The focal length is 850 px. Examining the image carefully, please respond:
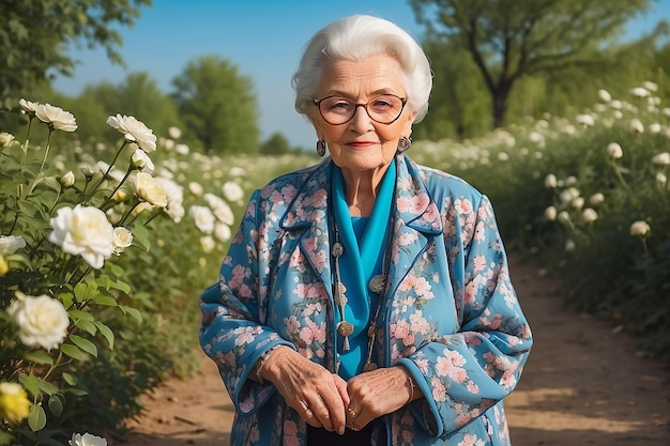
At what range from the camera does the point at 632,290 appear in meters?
6.17

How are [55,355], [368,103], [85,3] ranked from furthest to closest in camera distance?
[85,3] → [55,355] → [368,103]

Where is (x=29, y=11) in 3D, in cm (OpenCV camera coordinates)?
(-293, -203, 813)

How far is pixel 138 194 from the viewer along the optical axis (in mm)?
2471

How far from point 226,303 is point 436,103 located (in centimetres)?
3802

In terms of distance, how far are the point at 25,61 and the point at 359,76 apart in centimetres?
685

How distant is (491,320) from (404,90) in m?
0.68

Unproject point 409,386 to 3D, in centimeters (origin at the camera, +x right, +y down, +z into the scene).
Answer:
(19, 42, 219)

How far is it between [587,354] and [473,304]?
3676 millimetres

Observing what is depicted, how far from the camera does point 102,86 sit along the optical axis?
2030 inches

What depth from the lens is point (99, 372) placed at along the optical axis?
159 inches

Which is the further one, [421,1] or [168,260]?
[421,1]

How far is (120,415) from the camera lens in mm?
4012

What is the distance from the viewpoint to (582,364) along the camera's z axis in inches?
217

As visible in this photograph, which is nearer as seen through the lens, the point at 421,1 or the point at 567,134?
the point at 567,134

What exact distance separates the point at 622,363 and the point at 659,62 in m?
29.4

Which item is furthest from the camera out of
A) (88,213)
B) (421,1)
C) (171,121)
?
(171,121)

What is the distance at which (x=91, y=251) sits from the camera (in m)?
1.90

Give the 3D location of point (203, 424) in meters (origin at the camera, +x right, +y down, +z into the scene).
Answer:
(-0.70, 1.07, 4.52)

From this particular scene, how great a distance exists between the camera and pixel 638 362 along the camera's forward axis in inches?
215

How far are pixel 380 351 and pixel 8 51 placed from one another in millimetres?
6342

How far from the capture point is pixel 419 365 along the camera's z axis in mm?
2199

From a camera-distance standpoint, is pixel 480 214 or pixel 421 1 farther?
pixel 421 1
